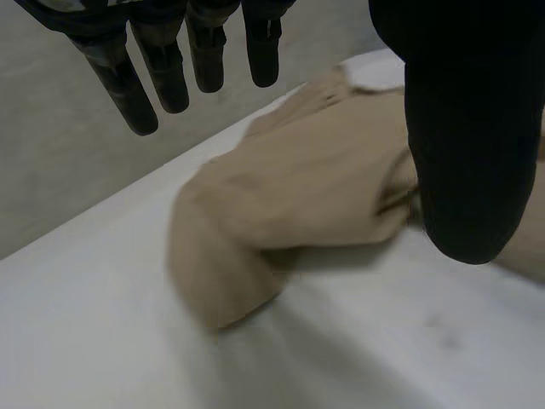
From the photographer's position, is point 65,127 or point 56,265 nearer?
point 56,265

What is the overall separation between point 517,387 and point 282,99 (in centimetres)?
78.9

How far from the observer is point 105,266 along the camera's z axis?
416 mm

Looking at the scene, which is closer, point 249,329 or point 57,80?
point 249,329

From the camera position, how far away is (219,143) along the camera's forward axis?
710mm

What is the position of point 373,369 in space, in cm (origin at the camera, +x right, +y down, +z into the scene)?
(5.5, 8.9, 18.2)

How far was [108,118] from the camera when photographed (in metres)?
0.661

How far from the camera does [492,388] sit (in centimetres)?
15.3

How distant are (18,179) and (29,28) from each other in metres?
0.261

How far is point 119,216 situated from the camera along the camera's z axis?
56.0cm

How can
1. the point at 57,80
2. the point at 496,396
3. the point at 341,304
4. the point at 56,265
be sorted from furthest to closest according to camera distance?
the point at 57,80 → the point at 56,265 → the point at 341,304 → the point at 496,396

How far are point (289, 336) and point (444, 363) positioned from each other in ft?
0.305

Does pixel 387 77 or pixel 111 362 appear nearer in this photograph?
pixel 111 362

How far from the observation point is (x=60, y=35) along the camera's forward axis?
59.0cm

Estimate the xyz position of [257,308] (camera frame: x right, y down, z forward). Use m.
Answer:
(-0.012, 0.077, 0.253)

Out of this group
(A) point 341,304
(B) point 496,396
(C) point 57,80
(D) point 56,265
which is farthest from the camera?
(C) point 57,80

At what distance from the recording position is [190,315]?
277 millimetres

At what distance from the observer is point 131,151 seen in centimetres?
69.8

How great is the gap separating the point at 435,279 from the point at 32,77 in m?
0.699

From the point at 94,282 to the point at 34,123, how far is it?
0.384m

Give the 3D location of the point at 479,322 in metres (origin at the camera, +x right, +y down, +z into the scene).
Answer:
(0.112, 0.063, 0.180)

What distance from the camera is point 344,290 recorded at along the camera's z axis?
0.237 m

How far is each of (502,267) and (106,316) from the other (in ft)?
1.095
